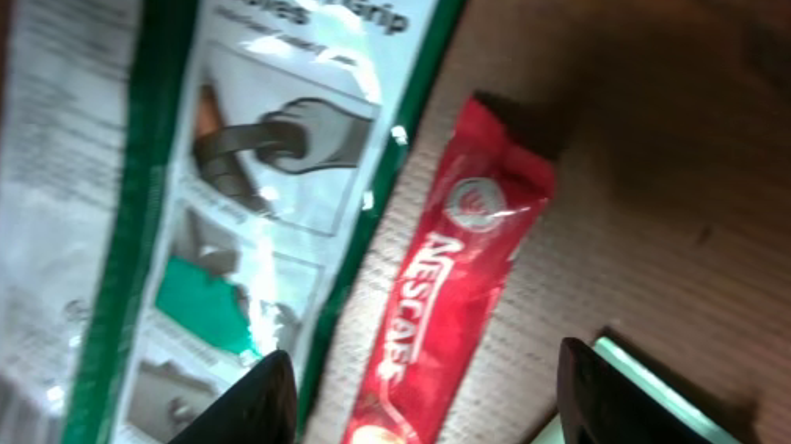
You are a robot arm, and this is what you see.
Q1. If this photo were turned upside down, would the package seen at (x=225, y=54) show up to the right or left of the barcode?
A1. Left

Q2. If the barcode is the target, is a leftward correction in the camera view the wrong move?
A2. No

Q3. To move the package away from the middle of the image, do I slide it left or right?
A3. Left

